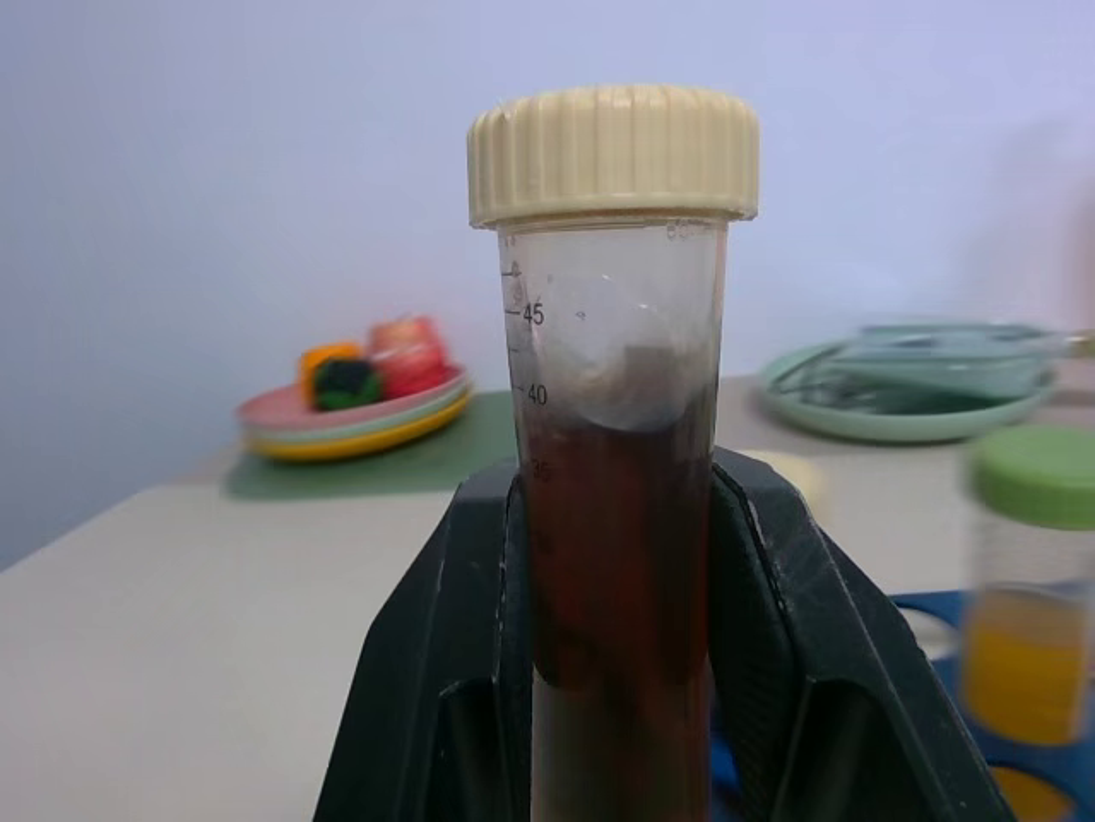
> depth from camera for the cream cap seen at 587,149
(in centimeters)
6.6 cm
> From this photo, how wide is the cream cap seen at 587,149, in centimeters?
1.2 cm
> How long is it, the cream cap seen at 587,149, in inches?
1.2 in
